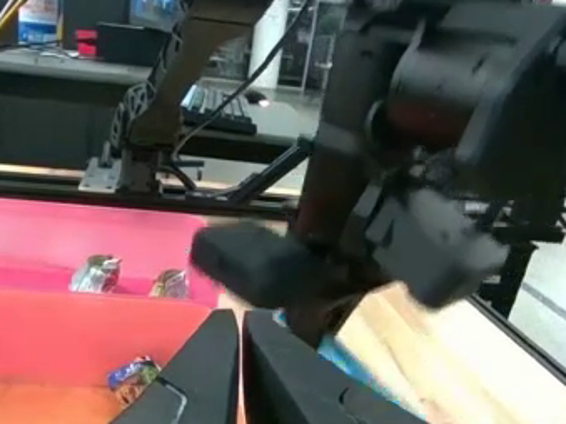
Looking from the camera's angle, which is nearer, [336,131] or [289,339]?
[289,339]

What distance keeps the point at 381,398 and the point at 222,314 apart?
40 millimetres

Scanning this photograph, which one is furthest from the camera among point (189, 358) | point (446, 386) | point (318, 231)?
point (446, 386)

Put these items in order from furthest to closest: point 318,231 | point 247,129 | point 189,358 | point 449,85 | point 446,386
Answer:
1. point 247,129
2. point 446,386
3. point 318,231
4. point 449,85
5. point 189,358

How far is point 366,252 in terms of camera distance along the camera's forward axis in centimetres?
28.9

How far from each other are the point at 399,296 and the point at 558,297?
2327mm

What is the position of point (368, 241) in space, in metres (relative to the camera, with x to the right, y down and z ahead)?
(0.041, 0.015, 0.283)

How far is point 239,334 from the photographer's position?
92mm

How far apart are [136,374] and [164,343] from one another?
27mm

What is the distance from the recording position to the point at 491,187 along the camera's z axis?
0.231 meters

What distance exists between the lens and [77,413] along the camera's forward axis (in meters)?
0.324

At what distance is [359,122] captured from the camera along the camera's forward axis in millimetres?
277

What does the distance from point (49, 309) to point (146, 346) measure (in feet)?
0.220

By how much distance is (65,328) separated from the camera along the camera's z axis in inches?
12.97

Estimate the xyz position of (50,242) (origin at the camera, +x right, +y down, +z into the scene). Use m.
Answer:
(-0.222, 0.029, 0.490)

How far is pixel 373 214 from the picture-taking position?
0.913 ft

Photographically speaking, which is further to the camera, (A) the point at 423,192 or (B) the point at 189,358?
(A) the point at 423,192

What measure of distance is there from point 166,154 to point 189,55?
0.170m

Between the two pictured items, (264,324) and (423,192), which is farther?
(423,192)

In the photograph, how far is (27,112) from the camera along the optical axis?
2.205 meters

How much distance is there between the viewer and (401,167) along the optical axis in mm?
274

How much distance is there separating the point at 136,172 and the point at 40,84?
0.390 metres

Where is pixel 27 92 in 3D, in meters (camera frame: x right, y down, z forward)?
(-0.478, -0.226, 0.960)
